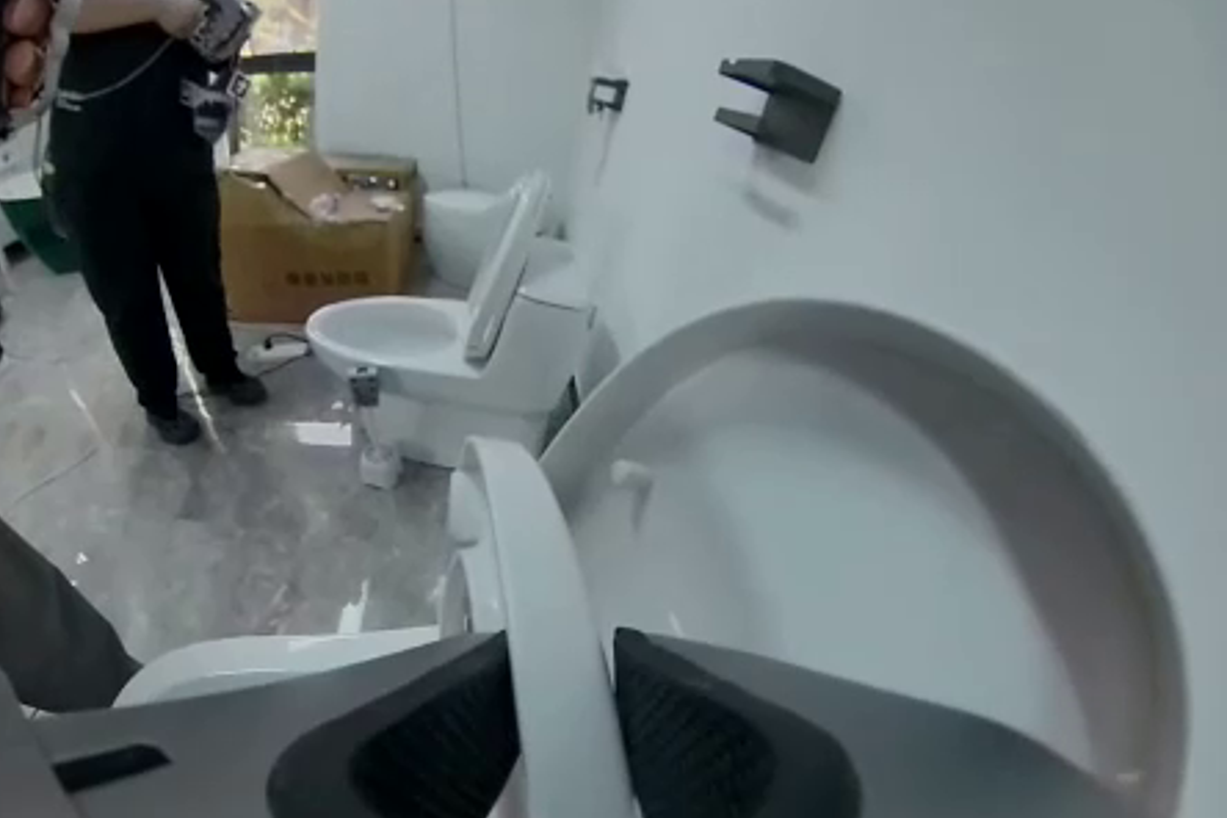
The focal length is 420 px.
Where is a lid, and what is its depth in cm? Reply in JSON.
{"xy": [498, 280], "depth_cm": 83.3}
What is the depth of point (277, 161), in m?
1.265
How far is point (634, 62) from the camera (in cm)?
109.6
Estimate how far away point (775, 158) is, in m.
0.493
